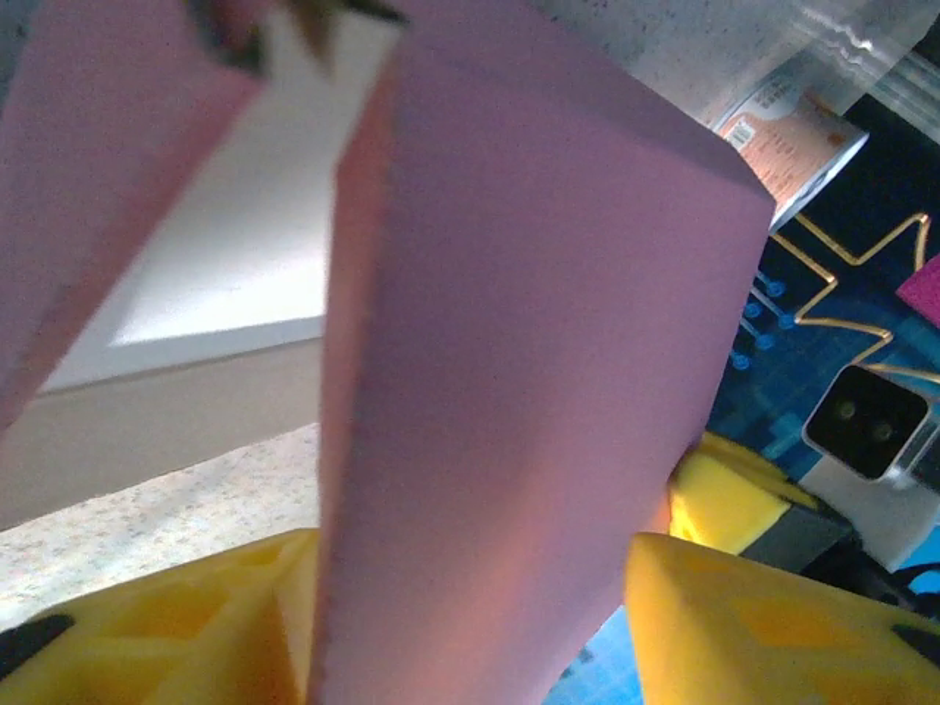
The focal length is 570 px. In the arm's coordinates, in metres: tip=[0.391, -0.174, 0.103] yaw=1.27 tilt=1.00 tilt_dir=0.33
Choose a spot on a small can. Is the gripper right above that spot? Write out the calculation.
Small can: at (795, 143)
Spot straight below the gripper: (178, 211)
Gap right in the image ≈ 0.276 m
Gap up in the image ≈ -0.157 m, ignoring height (the point only appears above the landing spot because of the viewpoint)
Image right, in the arm's axes = (cos(yaw), sin(yaw)) = (cos(1.27), sin(1.27)) = (0.296, 0.955)
Image up, in the arm's axes = (-sin(yaw), cos(yaw)) = (-0.955, 0.296)
Move = gap right × image right + gap up × image up = 0.276 × (0.296, 0.955) + (-0.157) × (-0.955, 0.296) = (0.232, 0.217) m
Target = tip + move = (0.391, -0.174) + (0.232, 0.217) = (0.623, 0.043) m
Distance to move = √(0.232² + 0.217²) = 0.318 m
Lined up (within 0.02 m)? 0.318 ≥ 0.02, so no
